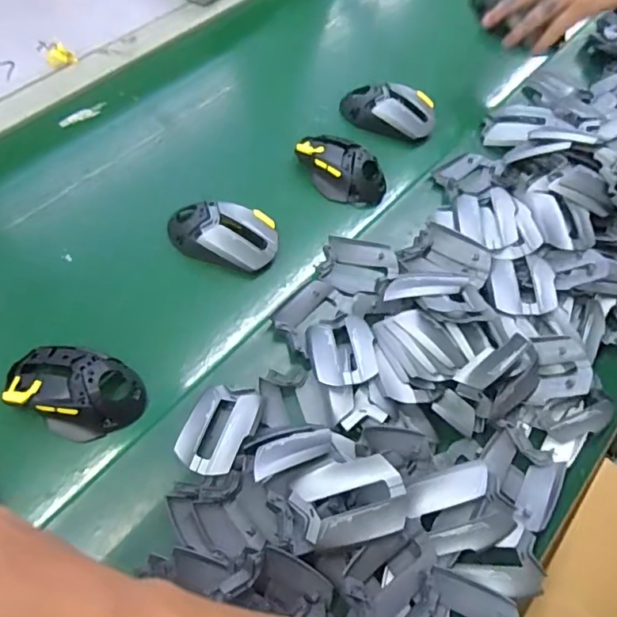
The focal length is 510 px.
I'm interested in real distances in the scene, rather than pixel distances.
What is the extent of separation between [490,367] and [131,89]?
547 millimetres

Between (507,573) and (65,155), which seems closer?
(507,573)

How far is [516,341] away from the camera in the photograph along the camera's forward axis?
0.465 metres

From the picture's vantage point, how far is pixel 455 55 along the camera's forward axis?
1.336 meters

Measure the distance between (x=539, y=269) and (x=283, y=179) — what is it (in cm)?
65.9

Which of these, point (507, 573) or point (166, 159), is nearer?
point (507, 573)

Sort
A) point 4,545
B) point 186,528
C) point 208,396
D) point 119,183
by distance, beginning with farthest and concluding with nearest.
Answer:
point 119,183 → point 208,396 → point 186,528 → point 4,545

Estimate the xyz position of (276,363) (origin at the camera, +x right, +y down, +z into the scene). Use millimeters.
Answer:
(-33, 52, 491)

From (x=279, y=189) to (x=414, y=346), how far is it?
2.216 ft

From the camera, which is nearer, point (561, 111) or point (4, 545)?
point (4, 545)

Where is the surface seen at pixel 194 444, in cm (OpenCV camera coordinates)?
(-9.4, 11.1, 41.1)

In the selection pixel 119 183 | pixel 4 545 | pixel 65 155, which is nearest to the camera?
pixel 4 545

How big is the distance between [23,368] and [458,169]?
0.517 metres

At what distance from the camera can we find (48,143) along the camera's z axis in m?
0.611

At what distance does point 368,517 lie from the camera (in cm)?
37.0

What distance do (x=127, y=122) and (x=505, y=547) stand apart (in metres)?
0.641

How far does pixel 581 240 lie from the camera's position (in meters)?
0.543

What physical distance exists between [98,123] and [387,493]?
1.839 feet

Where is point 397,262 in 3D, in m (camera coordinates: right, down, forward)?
(0.089, -0.047, 0.539)

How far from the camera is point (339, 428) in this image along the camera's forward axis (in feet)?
1.452

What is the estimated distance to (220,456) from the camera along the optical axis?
0.404 meters

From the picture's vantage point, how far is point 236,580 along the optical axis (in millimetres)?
347

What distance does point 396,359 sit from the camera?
0.457 metres
